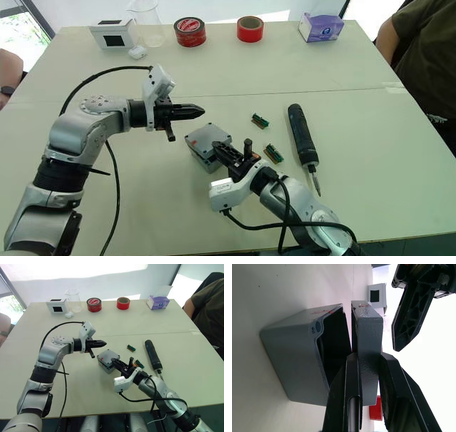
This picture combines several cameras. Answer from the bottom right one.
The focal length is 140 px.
closer: the lid seen at <367, 331> or the spot at pixel <398, 331> ... The lid seen at <367, 331>.
direct distance the spot at pixel <420, 317>–the lid seen at <367, 331> ... 9 centimetres.
depth reading for the spot at pixel <377, 372> ... 9 centimetres.
nearest to cam (the spot at pixel <304, 306>|the spot at pixel <301, 392>) ... The spot at pixel <301, 392>.
far object the spot at pixel <247, 343> vs the spot at pixel <405, 329> ... The spot at pixel <405, 329>.
the spot at pixel <420, 317> depth from viewpoint ... 14 centimetres.
3D distance between the spot at pixel <301, 392> and the spot at pixel <405, 329> ... 12 centimetres.
